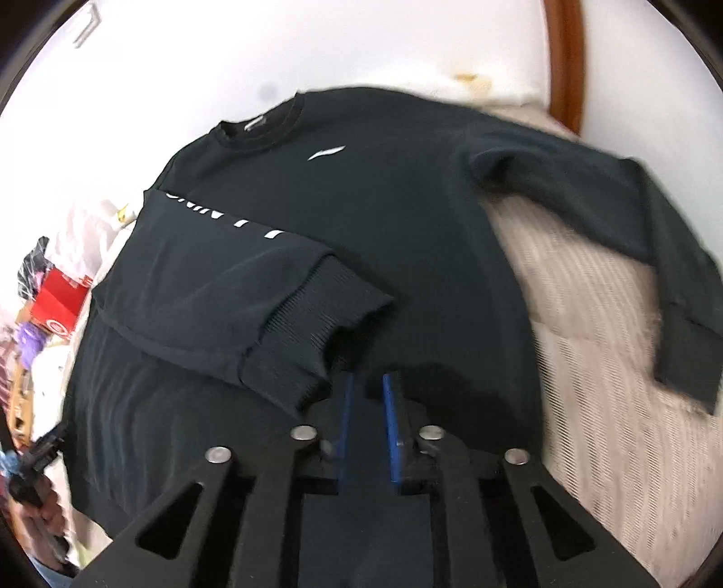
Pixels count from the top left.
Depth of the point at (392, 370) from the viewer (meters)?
Approx. 0.145 m.
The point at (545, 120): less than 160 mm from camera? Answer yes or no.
No.
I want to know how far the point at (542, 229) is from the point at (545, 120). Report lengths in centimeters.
Approx. 26.5 cm.
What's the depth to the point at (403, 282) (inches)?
Approx. 6.9 in.
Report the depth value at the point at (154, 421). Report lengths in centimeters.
Approx. 16.6 cm.
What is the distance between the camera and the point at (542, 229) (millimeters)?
Approx. 188 mm.
